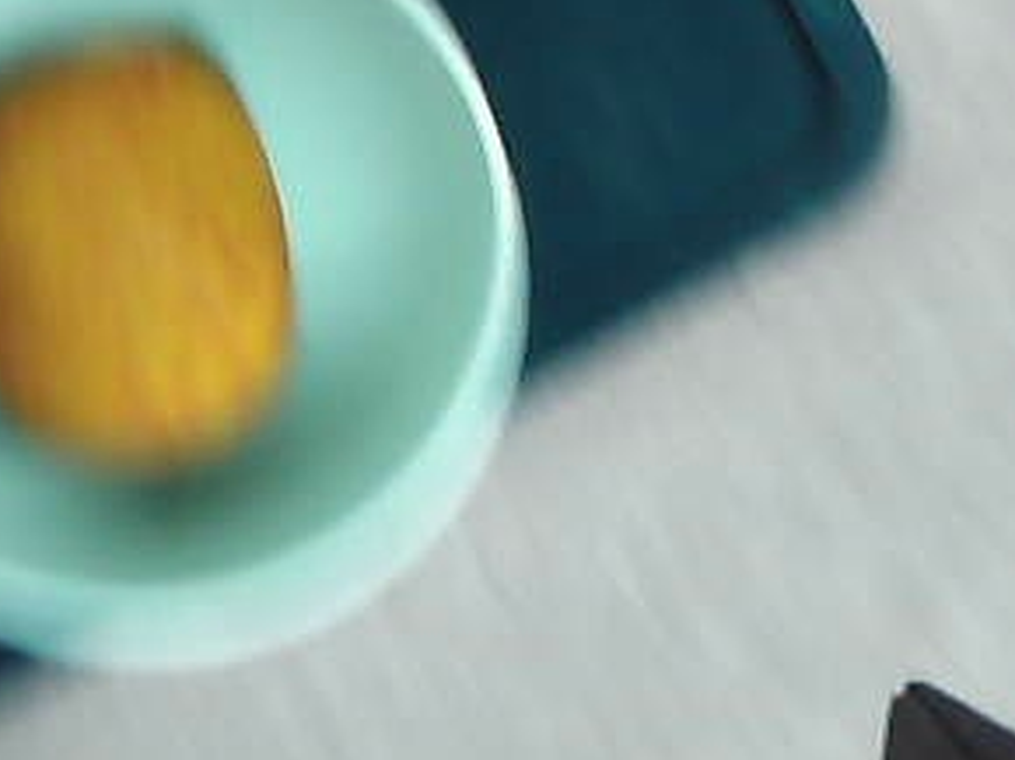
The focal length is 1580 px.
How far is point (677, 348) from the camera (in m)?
0.327
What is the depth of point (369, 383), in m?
0.281
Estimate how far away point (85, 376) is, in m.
0.265
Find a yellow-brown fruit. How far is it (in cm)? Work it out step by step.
Location: (124, 250)
Edges: (97, 35), (159, 472)
Size in the image = √((159 − 97)² + (472 − 35)²) = 441 px
Actual size ≈ 7.8 cm
Distance = focal length × actual size ÷ size in the image = 1580 × 7.8 ÷ 441 = 27.9 cm
